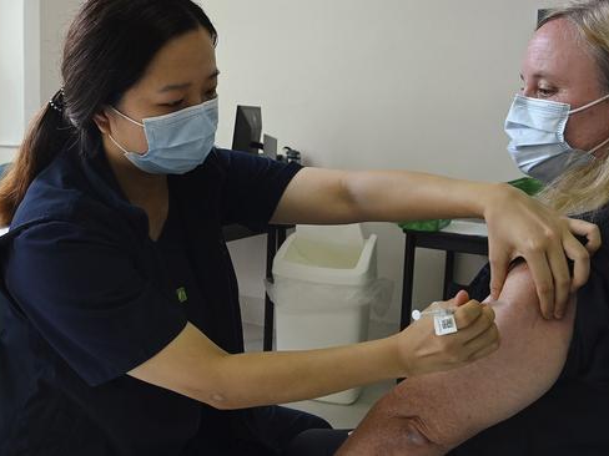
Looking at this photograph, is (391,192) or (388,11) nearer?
(391,192)

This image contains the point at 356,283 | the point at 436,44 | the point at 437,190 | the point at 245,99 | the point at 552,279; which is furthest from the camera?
the point at 245,99

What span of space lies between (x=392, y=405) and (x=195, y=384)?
288mm

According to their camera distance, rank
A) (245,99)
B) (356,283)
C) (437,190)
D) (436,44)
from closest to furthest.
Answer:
(437,190) < (356,283) < (436,44) < (245,99)

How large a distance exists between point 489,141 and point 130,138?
89.9 inches

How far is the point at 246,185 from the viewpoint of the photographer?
126 centimetres

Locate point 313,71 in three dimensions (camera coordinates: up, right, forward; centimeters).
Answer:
(82, 5, 337)

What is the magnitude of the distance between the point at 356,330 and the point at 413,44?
4.69 feet

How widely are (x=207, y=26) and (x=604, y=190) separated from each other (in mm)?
658

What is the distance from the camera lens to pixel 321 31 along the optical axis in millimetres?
3325

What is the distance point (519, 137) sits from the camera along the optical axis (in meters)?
1.18

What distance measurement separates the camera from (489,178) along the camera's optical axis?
9.91 ft

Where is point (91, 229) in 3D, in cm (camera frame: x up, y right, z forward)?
(0, -28, 85)

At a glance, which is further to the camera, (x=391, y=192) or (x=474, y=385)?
(x=391, y=192)

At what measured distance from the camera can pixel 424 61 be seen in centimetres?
310

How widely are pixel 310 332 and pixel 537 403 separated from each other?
190 cm

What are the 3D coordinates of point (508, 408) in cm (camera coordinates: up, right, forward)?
(-23, 26, 81)

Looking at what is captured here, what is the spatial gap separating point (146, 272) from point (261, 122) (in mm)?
2506

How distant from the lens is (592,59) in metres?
0.95

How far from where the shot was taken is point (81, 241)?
2.72 ft

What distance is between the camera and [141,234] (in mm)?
957

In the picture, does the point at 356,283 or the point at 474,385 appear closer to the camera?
the point at 474,385

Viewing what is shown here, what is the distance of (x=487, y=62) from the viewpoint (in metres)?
2.97
